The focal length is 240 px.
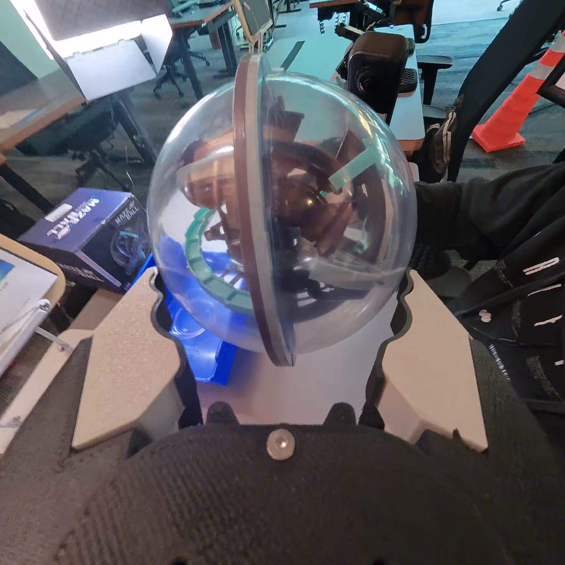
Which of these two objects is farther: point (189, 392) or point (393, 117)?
point (393, 117)

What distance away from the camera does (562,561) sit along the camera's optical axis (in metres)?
0.040

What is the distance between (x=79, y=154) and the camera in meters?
1.997

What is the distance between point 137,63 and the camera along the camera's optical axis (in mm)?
581

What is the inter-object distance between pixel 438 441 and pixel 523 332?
357 mm

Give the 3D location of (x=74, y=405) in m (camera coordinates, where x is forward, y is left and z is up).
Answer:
(0.061, 0.053, -0.032)

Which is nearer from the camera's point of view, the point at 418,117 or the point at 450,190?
the point at 450,190

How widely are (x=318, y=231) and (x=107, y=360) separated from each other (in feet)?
0.274

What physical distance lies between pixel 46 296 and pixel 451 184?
0.714 metres

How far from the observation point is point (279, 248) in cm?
8.9

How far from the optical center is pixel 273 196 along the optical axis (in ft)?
0.284

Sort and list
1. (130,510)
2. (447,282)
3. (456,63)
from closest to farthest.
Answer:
(130,510), (447,282), (456,63)

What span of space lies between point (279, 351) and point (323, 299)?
0.028 meters

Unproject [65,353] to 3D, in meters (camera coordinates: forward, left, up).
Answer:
(0.494, 0.453, -0.147)

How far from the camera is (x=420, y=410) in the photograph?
6.0 centimetres

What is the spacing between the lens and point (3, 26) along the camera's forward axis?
10.043ft

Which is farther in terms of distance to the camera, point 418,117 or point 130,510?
point 418,117

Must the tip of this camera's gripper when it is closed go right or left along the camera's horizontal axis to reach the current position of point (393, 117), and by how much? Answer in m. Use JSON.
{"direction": "right", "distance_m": 0.354}

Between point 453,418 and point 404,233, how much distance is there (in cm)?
7.4

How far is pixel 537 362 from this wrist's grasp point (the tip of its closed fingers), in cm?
33.3

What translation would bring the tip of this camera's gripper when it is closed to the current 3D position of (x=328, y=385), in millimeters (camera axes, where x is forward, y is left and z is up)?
(255, -79, -191)

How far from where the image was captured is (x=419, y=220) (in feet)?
1.420

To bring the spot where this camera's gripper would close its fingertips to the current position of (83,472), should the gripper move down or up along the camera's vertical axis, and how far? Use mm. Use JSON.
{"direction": "down", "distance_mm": 54}

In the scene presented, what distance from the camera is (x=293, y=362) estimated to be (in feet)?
0.375

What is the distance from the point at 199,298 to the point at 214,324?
0.047 ft

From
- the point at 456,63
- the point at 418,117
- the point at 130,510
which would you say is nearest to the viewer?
the point at 130,510

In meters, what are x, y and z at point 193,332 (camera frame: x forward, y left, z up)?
(0.489, 0.183, -0.103)
